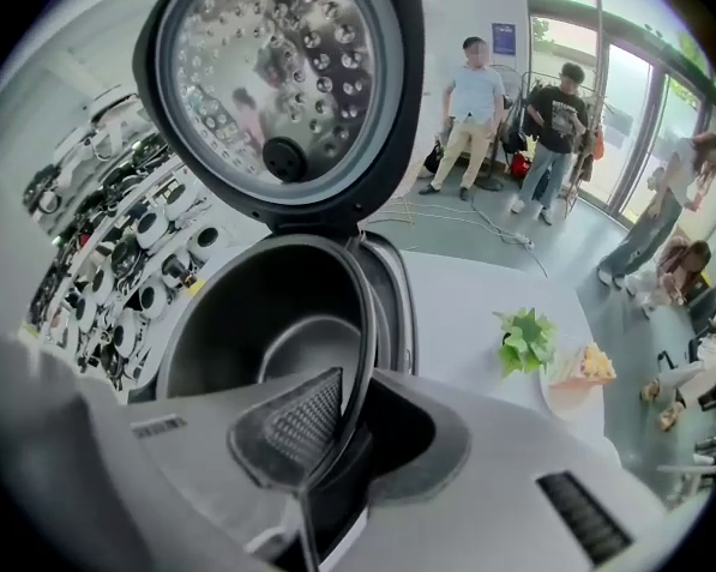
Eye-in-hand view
Can you tell if the point at <439, 216> is closer to the camera than the point at <377, 181>? Write 1 for yes and 0 for no.
Answer:
0
Tell me how far into the scene the point at <445, 132> sits, measured from the camera. Use m. Leave out the unit.
Answer:
1.85
Depth-wise, the point at <426, 371> or the point at <516, 217>: which comes first?
Answer:
point at <426, 371>
How far into the scene is the point at <513, 248>, counting from the camera (m)? Leave out the unit.
Answer:
1.22
If I drew a straight line from the point at <445, 132> to the point at <513, 248>, how long would it be (m)? Leave out the unit.
Answer:
1.88
Could you estimate how far the point at <504, 173> is from the camera (m)? Leave out the unit.
Answer:
2.01
If I drew a straight line from the point at <516, 217> to the point at <377, 181>, how long would it be (m)? Leave out the unit.
Answer:
2.15
